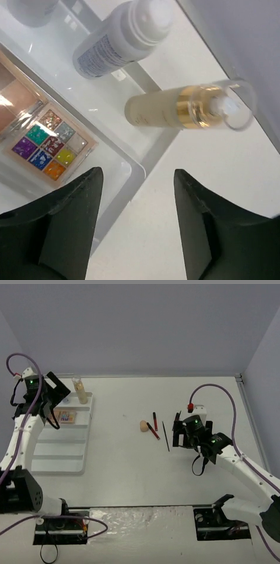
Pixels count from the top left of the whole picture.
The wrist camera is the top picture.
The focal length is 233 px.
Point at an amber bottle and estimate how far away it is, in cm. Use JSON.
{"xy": [188, 107], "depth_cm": 20.6}
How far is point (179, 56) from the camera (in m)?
0.351
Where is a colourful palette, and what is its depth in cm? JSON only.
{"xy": [48, 145], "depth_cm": 24.6}
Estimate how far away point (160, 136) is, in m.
0.341
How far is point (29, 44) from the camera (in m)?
0.247
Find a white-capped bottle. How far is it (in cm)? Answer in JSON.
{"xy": [122, 39], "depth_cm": 16.8}
